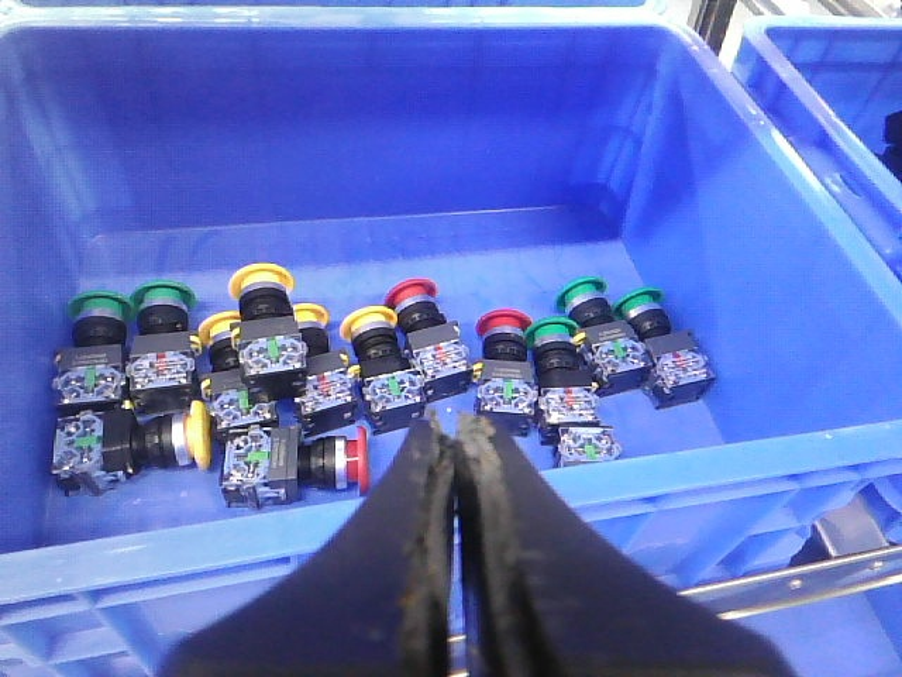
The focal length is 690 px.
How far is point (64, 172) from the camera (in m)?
0.444
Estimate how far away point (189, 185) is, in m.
0.481
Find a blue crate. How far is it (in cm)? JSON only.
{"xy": [825, 76], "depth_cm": 52.4}
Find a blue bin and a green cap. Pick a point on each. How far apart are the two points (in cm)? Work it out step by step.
Blue bin: at (499, 154), depth ≈ 51.7 cm
Green cap: at (550, 325), depth ≈ 45.3 cm
Offset across the image ≈ 12.9 cm
Depth offset = 51.7 − 45.3 = 6.4 cm
Straight-line distance = √(offset across the image² + depth offset²) = √(12.9² + 6.4²) = 14.4 cm
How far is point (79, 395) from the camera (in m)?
0.383
